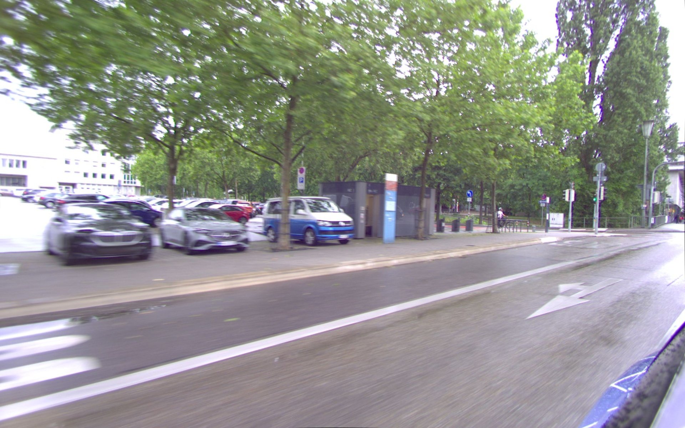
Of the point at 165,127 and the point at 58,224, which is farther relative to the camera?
the point at 165,127

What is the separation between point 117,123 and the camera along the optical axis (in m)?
17.7

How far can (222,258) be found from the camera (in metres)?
9.51

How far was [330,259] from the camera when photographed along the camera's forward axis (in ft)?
30.7

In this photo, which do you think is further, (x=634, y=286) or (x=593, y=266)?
(x=593, y=266)

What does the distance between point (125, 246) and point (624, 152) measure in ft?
129

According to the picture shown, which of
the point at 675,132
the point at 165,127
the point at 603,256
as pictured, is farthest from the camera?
the point at 675,132

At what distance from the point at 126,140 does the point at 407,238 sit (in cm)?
1646

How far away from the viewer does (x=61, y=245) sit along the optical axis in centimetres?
861

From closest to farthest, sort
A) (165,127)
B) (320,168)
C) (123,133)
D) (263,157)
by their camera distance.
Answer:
1. (123,133)
2. (165,127)
3. (263,157)
4. (320,168)

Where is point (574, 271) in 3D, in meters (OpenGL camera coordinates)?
(5.95, -1.50, -8.91)

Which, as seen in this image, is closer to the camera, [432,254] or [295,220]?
[432,254]

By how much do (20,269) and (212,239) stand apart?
421 centimetres

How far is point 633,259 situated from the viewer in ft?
37.3

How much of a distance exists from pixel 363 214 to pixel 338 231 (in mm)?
3310

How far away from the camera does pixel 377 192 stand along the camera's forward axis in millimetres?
17045

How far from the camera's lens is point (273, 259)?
945 cm

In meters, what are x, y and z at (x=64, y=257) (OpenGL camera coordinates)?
(-6.36, -1.06, -8.24)

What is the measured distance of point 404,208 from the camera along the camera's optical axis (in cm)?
1846

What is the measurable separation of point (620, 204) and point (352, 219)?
102ft

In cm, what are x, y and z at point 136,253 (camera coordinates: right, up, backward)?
(-490, -103, -861)

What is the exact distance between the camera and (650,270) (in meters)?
9.25

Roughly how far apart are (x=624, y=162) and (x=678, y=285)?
32706 mm
